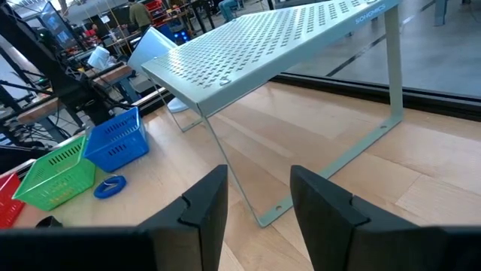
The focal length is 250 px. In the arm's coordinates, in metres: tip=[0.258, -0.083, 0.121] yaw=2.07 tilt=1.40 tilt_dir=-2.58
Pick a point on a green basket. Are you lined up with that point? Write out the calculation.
Green basket: pixel (58, 178)
Where the gripper would land if it went straight down: below the picture
Offset right in the picture ~ -0.375 m
Offset up in the picture ~ 0.233 m
Picture right, in the arm's axes = (cos(yaw), sin(yaw)) = (cos(2.07), sin(2.07)) = (-0.479, 0.878)
Picture up, in the arm's axes = (-sin(yaw), cos(yaw)) = (-0.878, -0.479)
Move = offset right * picture right + offset up * picture up = -0.375 * (-0.479, 0.878) + 0.233 * (-0.878, -0.479) = (-0.025, -0.441) m
New position = tip + move = (0.258, -0.083) + (-0.025, -0.441) = (0.233, -0.524) m
Length of the move = sqrt((-0.025)**2 + (-0.441)**2) = 0.442 m
Lined up (within 0.02 m)? 0.442 >= 0.02, so no
